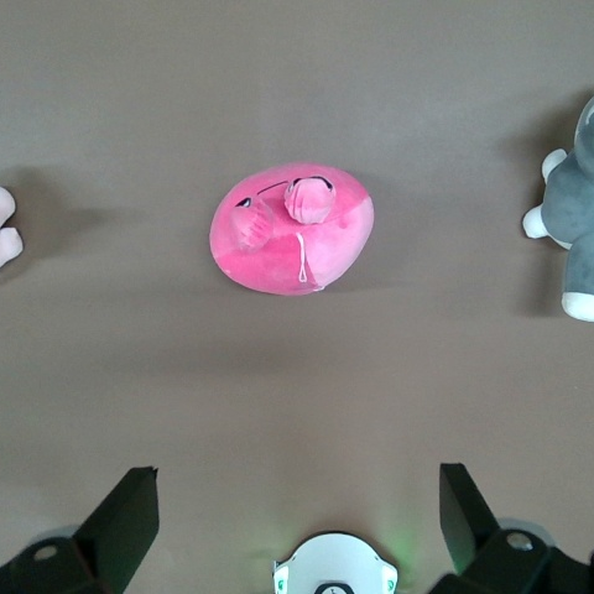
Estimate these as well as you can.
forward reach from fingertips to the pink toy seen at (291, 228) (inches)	13.0
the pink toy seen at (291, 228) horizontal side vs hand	left
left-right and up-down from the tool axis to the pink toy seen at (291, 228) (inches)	left 1.0, up 3.7
